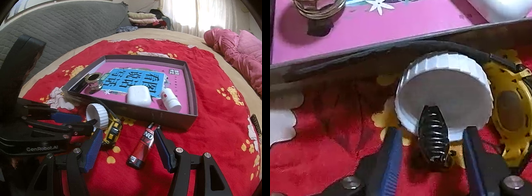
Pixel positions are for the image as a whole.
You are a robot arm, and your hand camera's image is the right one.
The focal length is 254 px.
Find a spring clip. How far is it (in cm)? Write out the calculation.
Position in the image: (434, 140)
Edge pixels: (417, 137), (448, 135)
Size in the image = √((448 − 417)² + (137 − 135)²) = 31 px
Actual size ≈ 1.6 cm
Depth = focal length × actual size ÷ size in the image = 254 × 1.6 ÷ 31 = 13.1 cm
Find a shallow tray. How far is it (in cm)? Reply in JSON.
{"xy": [370, 51], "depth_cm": 11.8}
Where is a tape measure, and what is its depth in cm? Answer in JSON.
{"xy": [519, 106], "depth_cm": 13.0}
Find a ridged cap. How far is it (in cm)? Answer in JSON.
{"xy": [445, 90], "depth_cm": 12.3}
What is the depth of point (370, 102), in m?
0.147
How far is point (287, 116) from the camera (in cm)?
13.0
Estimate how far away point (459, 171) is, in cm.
13.3
